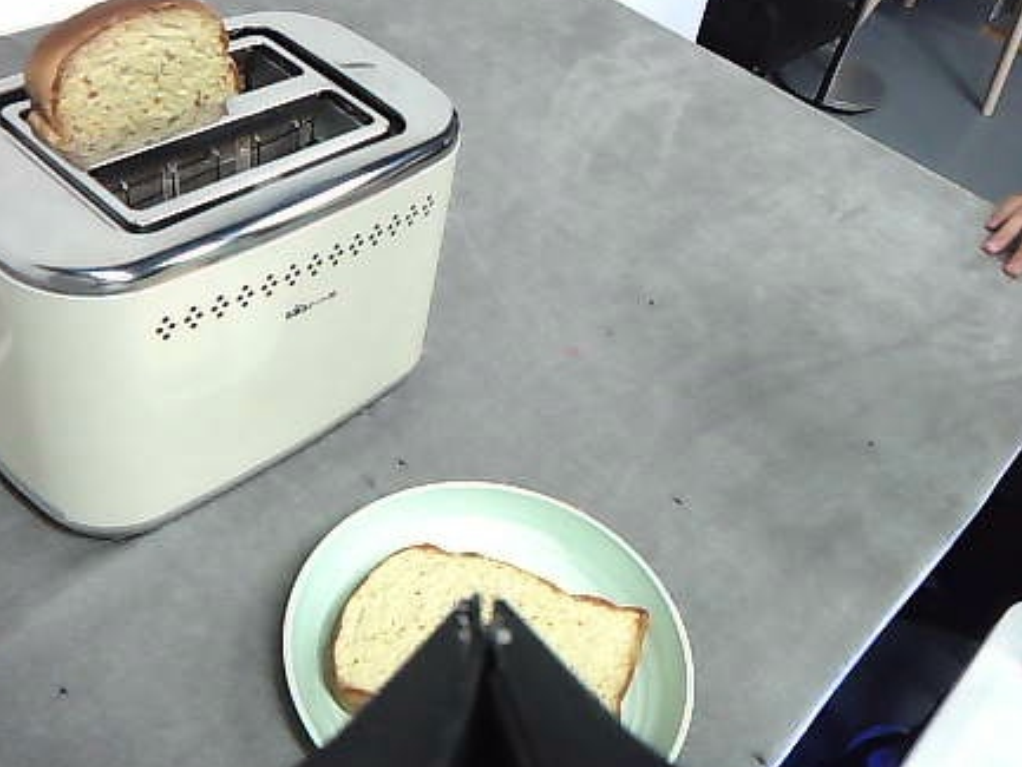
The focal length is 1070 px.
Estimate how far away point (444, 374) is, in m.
0.67
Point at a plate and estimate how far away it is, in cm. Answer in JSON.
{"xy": [529, 529], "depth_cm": 58.7}
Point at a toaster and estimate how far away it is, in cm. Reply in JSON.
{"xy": [164, 312], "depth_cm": 44.3}
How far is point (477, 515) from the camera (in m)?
0.58
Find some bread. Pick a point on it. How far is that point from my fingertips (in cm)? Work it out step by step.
Where the fingertips would meet: at (481, 635), depth ~ 13.3 cm
Bread: at (138, 69), depth ~ 48.8 cm
Forward = object depth - fingertip depth = 48.8 - 13.3 = 35.5 cm
Right of the fingertips ~ -15.6 cm
Down from the fingertips ~ -18.5 cm
Total distance = sqrt(forward**2 + right**2 + down**2) = sqrt(35.5**2 + (-15.6)**2 + (-18.5)**2) = 43.0 cm
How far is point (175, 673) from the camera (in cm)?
50.1
